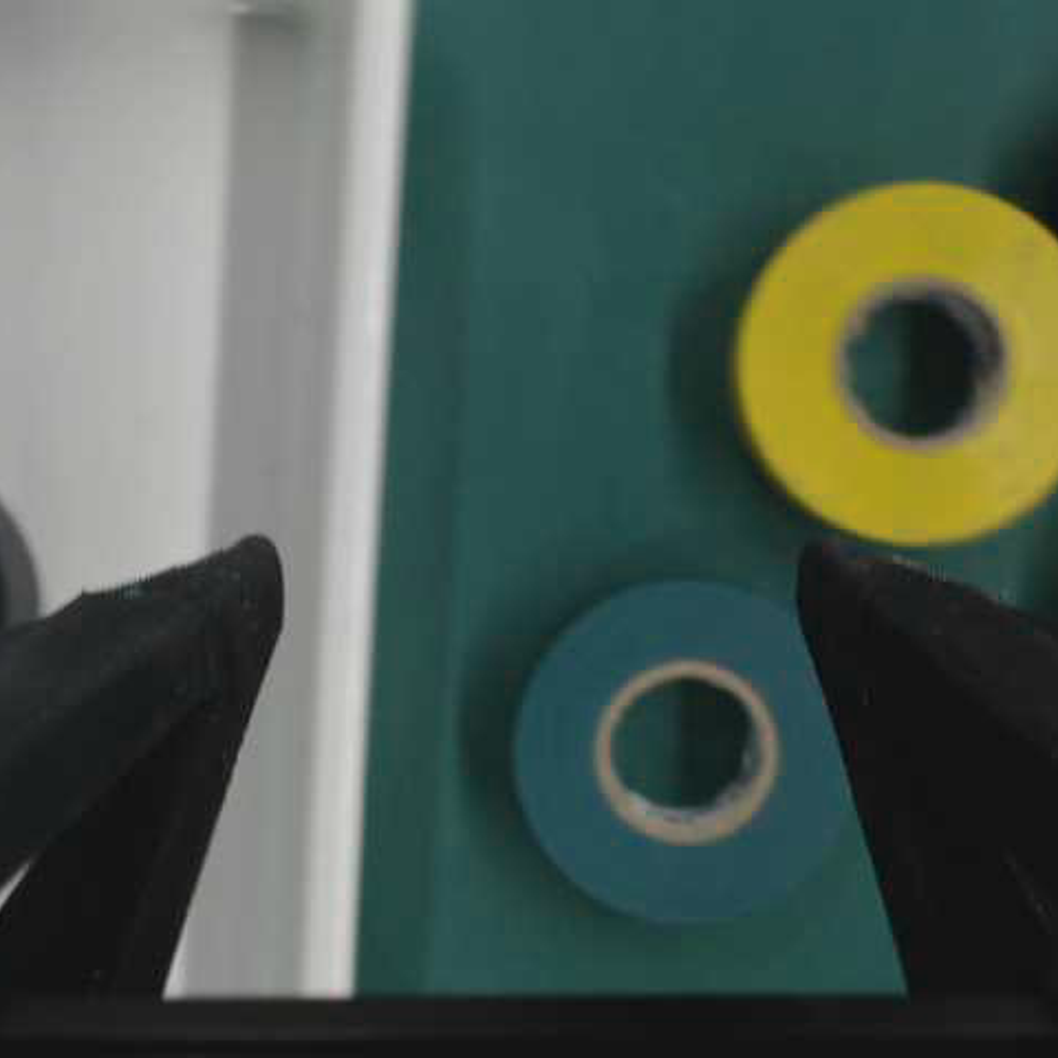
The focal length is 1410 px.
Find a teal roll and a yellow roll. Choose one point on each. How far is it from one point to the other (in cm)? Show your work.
Teal roll: pixel (713, 860), depth ≈ 29.4 cm
Yellow roll: pixel (944, 243), depth ≈ 29.4 cm
Difference in the image plane ≈ 13.8 cm
Depth difference = 29.4 − 29.4 = 0.0 cm
Distance = √(difference in the image plane² + depth difference²) = √(13.8² + 0.0²) = 13.8 cm
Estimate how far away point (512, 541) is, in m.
0.31
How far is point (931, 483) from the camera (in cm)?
29.3
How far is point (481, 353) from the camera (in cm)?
31.4
